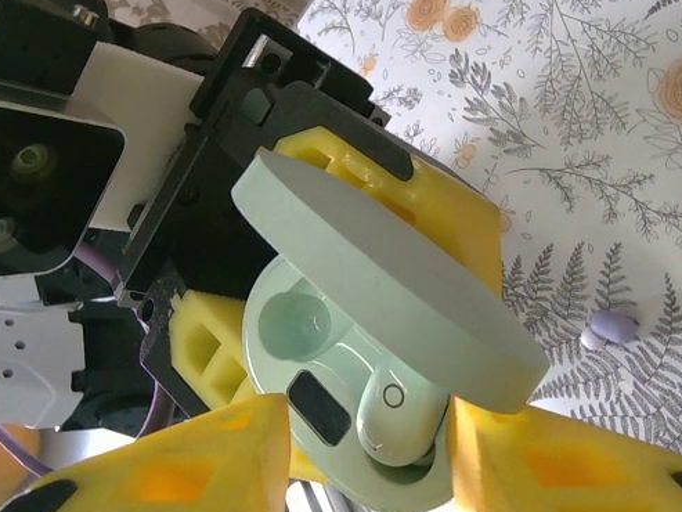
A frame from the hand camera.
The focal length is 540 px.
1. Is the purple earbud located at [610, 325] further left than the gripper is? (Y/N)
N
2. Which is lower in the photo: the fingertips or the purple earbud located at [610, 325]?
the fingertips
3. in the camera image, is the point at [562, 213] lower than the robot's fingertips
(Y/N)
N
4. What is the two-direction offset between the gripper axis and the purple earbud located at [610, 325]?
12 centimeters right, 10 centimeters down
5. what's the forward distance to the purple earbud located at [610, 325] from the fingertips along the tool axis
~15 centimeters
